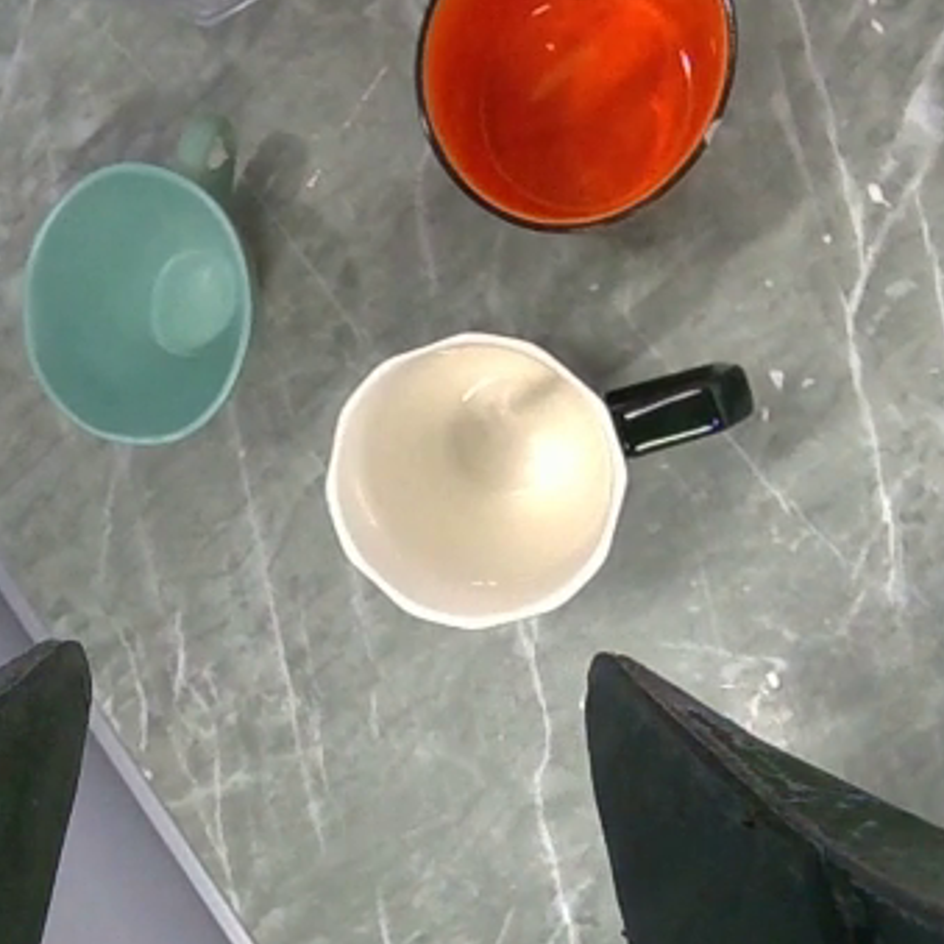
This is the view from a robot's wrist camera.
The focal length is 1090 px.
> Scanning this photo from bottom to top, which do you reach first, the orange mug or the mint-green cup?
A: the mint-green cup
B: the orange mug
A
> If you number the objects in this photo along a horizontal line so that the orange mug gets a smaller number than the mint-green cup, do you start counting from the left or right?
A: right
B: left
A
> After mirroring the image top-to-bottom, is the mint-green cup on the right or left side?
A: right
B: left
B
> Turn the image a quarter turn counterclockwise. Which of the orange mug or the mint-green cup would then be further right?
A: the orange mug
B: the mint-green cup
B
